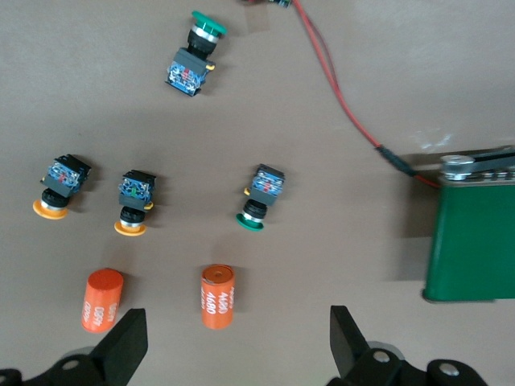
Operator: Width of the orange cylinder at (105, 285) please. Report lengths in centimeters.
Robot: approx. 4.4 cm
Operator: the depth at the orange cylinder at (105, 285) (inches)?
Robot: approx. 17.0 in
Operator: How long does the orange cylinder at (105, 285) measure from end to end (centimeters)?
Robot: approx. 9.1 cm
